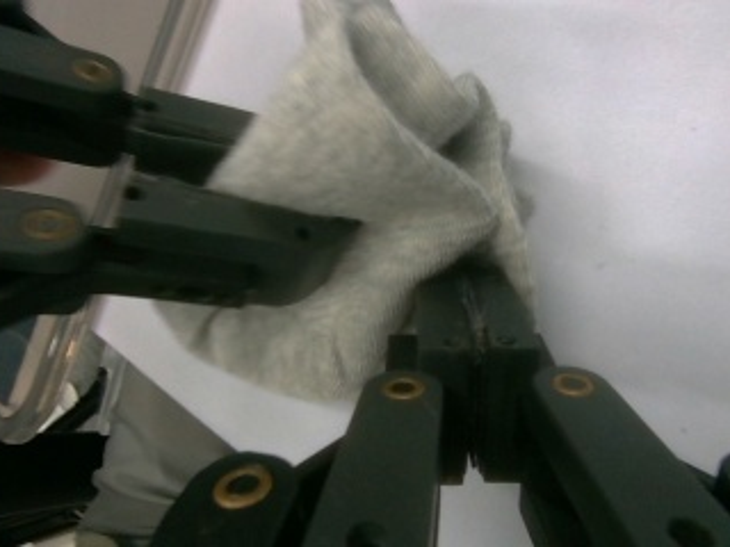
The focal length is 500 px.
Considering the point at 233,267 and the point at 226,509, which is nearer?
the point at 226,509

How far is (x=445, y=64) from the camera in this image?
125mm

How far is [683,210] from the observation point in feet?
0.29

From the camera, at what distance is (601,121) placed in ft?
0.33

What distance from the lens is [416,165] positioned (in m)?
0.08

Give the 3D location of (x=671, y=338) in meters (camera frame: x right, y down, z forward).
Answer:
(0.058, 0.012, 0.088)

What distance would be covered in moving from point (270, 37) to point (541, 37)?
92 mm

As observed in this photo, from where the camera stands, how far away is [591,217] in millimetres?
99

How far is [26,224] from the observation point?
73 millimetres

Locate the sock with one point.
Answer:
(386, 147)

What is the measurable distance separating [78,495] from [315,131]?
45.7 cm

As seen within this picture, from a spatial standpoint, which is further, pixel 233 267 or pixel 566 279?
pixel 566 279

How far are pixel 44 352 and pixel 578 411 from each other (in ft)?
0.71

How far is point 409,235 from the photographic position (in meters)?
0.09

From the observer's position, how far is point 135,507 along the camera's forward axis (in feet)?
0.94

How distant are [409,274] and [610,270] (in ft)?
0.14

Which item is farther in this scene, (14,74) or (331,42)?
(14,74)

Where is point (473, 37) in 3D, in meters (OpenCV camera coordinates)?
(0.027, -0.059, 0.121)
